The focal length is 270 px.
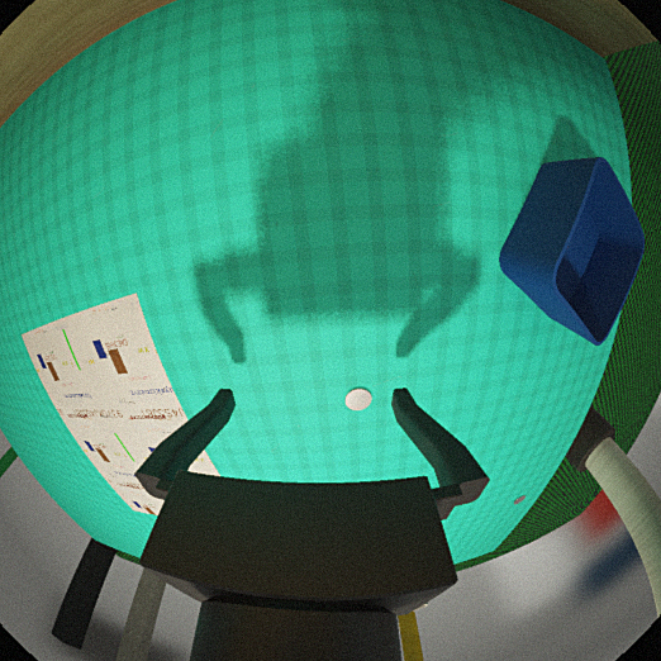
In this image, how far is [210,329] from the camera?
171 millimetres

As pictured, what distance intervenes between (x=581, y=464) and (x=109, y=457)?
25.33 inches

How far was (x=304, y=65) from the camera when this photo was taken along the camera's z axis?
0.353 ft

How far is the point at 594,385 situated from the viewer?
0.701 ft

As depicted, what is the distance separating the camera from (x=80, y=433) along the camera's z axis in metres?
0.214

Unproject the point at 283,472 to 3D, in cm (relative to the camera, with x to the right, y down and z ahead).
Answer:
(-4.4, 13.2, 22.7)

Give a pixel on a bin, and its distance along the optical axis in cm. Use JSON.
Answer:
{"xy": [589, 252], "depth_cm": 15.2}

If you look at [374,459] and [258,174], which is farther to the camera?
[374,459]

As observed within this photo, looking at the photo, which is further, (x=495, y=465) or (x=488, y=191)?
(x=495, y=465)

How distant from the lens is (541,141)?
123mm

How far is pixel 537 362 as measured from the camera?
0.193 m

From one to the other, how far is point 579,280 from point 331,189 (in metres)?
0.215

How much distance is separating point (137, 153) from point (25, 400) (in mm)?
375

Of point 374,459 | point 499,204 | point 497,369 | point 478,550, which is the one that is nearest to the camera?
point 499,204

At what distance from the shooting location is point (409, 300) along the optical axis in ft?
0.551

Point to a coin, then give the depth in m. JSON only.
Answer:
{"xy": [357, 399], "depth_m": 0.193}

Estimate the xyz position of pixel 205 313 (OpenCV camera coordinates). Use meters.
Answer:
(-0.082, -0.011, 0.166)

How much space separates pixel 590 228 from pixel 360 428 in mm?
262

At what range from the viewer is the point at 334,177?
0.138 metres
